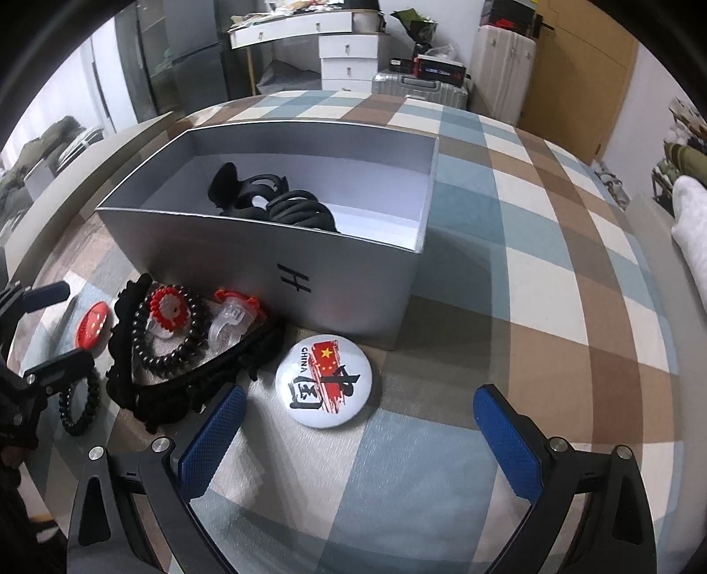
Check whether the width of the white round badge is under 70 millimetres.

yes

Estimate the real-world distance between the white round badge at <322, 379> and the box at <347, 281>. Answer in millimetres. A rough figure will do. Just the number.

45

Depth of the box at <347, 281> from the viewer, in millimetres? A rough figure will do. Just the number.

92

